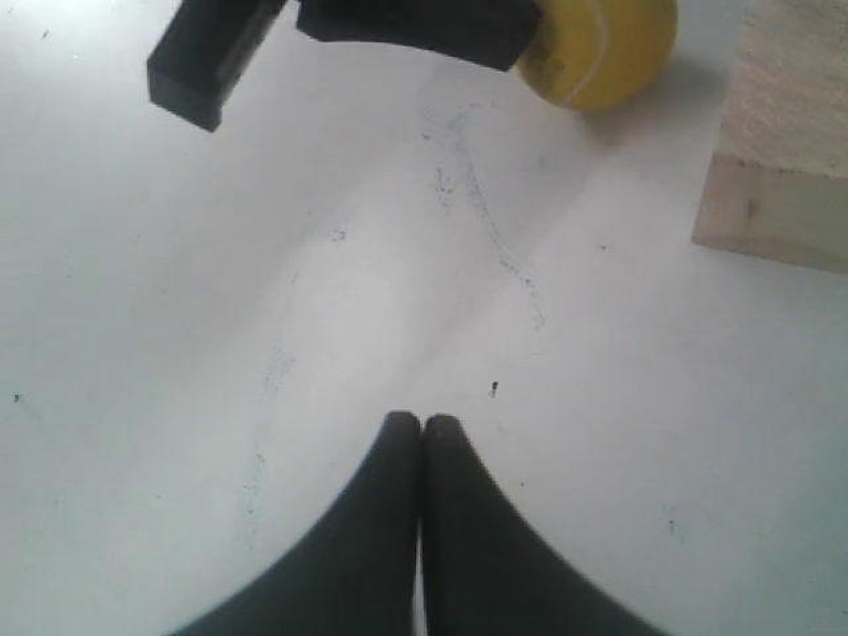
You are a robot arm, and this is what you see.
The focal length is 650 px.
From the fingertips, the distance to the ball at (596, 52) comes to 164 millimeters.
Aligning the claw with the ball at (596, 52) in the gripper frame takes 61 millimeters right and 70 millimeters up.
